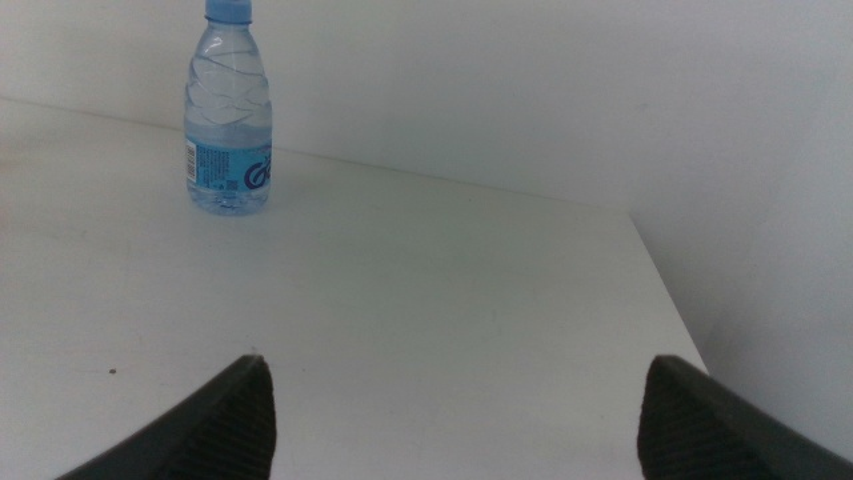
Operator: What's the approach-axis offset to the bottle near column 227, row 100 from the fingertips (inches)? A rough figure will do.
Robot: 14 in
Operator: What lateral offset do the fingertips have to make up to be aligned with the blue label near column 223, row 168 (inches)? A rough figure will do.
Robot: Left by 7 in
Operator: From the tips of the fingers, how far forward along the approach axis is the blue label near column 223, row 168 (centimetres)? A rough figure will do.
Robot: 37 cm
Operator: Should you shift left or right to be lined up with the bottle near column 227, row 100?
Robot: Left
